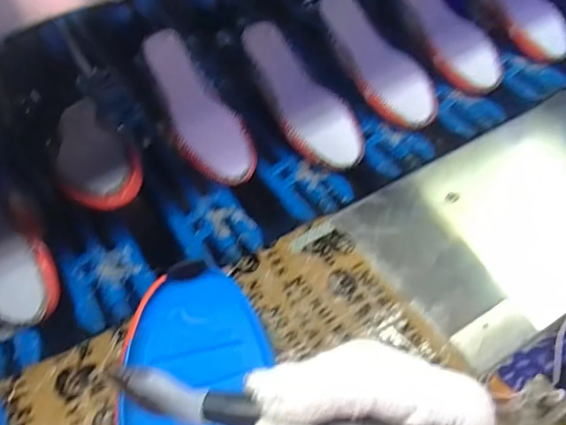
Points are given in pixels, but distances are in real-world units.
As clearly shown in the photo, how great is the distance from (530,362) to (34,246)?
0.520 metres

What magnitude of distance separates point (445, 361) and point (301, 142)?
33.7 cm

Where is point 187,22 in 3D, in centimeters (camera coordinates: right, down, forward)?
(-16.4, -32.4, 83.9)

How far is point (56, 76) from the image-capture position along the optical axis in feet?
2.679

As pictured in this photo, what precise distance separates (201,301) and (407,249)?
30.9 centimetres

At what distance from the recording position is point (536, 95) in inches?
30.03

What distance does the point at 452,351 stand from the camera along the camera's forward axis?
0.478 m

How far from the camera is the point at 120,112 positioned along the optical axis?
77.4cm

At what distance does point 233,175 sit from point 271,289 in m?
0.194

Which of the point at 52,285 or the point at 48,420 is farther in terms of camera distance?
the point at 52,285

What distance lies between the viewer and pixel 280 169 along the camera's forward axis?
675 millimetres

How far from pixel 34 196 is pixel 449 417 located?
0.592m

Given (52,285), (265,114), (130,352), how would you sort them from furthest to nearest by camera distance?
(265,114)
(52,285)
(130,352)

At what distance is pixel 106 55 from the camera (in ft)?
2.634

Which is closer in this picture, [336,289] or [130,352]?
[130,352]

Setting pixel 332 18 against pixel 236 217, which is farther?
pixel 332 18

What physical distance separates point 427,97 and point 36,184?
1.838 feet

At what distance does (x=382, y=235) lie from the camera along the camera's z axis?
22.63 inches

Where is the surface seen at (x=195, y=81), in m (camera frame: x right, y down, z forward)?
(-0.121, -0.183, 0.683)

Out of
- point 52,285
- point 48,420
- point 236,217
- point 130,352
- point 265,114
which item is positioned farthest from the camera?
point 265,114

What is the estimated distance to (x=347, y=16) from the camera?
755mm

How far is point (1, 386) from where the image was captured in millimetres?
476

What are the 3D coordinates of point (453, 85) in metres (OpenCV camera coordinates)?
(0.265, -0.197, 0.764)
